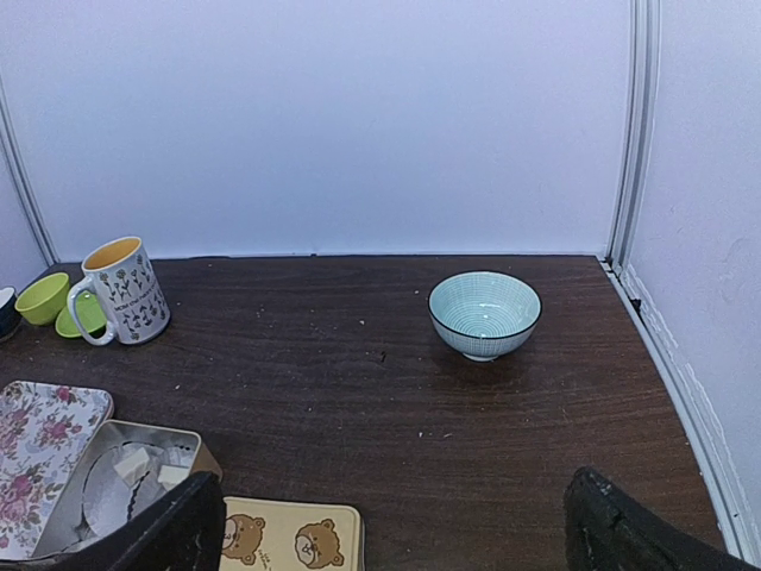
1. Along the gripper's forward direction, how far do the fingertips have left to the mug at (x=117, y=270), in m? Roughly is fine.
0.31 m
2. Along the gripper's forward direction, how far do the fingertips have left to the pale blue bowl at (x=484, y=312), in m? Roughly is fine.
0.31 m
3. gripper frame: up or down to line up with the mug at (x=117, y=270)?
down
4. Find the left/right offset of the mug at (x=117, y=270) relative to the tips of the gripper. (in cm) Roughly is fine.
left: 32 cm
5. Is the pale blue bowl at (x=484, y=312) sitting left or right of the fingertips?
right
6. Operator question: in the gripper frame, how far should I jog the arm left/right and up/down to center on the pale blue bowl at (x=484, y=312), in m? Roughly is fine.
right: 0.10 m and down: 0.11 m
